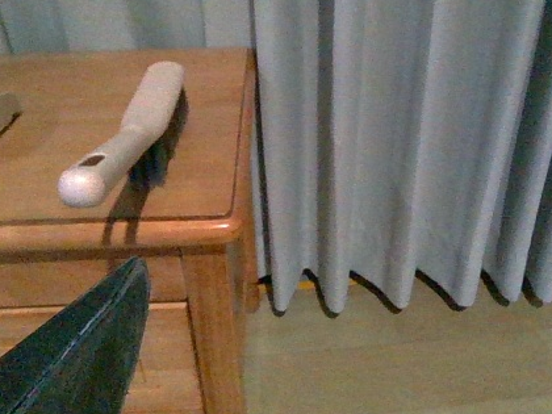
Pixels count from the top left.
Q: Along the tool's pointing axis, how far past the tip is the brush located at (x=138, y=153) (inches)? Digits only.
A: 10.5
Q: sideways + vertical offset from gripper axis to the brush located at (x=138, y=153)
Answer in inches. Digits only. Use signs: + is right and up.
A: [-5.6, -4.8]
